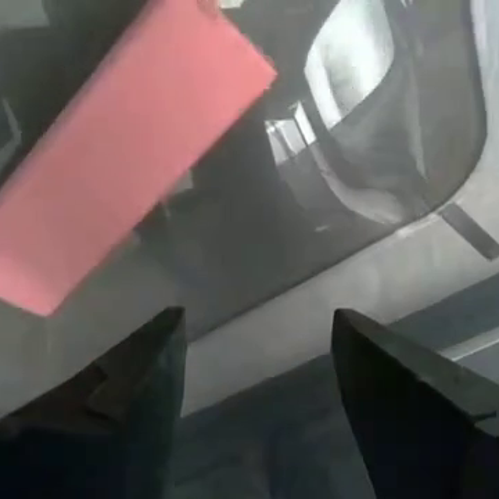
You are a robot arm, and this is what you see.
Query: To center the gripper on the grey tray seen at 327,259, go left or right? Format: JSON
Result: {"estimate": "right"}
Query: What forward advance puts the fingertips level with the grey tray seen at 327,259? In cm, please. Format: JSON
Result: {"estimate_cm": 3.5}
